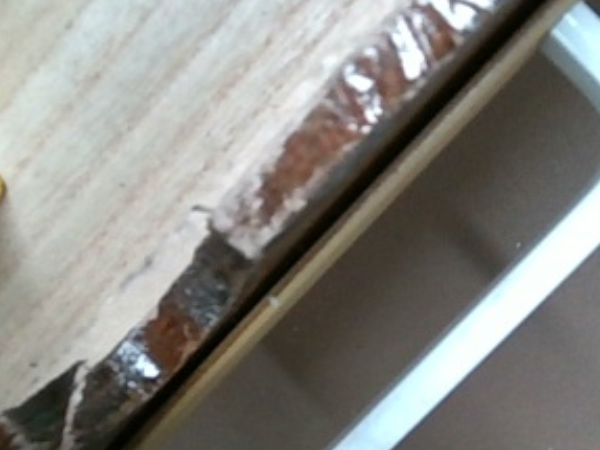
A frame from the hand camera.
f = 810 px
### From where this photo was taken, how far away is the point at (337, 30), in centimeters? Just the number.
17.5

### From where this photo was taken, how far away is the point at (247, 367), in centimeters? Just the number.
29.9

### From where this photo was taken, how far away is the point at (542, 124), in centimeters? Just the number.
28.1

